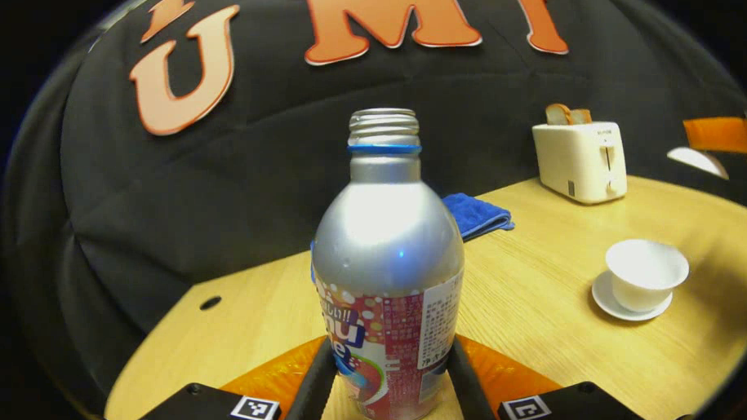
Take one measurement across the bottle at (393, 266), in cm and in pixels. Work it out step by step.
Actual span ≈ 5.3 cm
Opposite edges: (313, 266), (463, 266)
Span in the image = 463 - 313 = 150 px
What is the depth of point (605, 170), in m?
0.283
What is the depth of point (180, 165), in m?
0.325
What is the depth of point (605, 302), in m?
0.139
